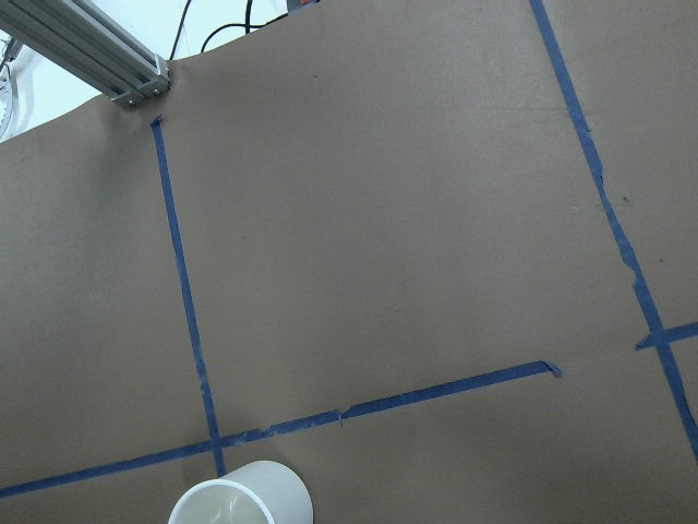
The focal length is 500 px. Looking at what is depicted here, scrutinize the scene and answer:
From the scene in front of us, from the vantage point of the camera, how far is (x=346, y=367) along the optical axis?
0.45 m

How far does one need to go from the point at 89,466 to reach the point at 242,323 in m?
0.22

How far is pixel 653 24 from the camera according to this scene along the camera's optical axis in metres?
0.42

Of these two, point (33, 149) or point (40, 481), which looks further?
point (33, 149)

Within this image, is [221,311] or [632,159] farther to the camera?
[221,311]

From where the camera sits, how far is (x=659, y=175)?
1.332 ft

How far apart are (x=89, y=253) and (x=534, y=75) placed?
48.3cm

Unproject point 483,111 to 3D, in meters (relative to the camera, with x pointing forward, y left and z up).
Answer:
(0.452, -0.119, 0.133)

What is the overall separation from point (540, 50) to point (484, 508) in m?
0.39

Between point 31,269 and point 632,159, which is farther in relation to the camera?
point 31,269

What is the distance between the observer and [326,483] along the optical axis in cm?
44.3

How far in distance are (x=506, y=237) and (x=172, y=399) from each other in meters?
0.35

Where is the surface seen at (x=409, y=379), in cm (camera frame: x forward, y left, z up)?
(43.6, -5.1, -10.3)

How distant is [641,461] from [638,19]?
361mm

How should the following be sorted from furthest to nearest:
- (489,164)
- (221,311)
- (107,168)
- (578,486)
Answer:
(107,168)
(221,311)
(489,164)
(578,486)

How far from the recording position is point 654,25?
423 millimetres

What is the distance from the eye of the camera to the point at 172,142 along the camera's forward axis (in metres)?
0.54

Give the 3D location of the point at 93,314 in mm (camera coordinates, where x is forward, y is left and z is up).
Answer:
(535, 273, -58)

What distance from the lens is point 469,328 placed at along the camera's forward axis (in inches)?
16.87

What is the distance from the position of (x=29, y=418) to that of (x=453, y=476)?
1.461 ft

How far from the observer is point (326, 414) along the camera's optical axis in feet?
1.48

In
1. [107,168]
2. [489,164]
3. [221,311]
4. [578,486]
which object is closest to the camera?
[578,486]

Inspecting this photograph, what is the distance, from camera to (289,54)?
51.5 cm
